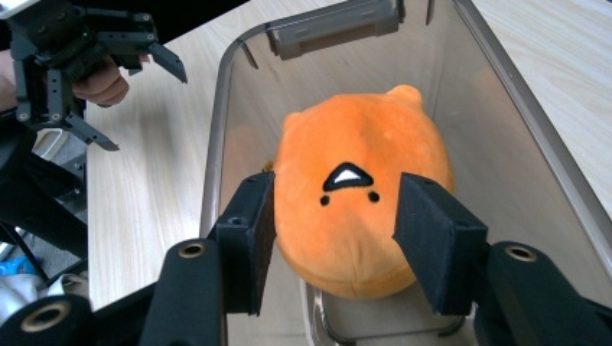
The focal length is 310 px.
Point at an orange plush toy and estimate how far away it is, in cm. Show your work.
Position in the image: (363, 139)
Edges: (354, 95), (373, 298)
Apparent size = √((373 − 354)² + (298 − 95)²) = 204 px
Physical size ≈ 12.3 cm
Distance = focal length × physical size ÷ apparent size = 310 × 12.3 ÷ 204 = 18.7 cm
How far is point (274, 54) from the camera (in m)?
0.235
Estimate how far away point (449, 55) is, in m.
0.217
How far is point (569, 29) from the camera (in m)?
0.319
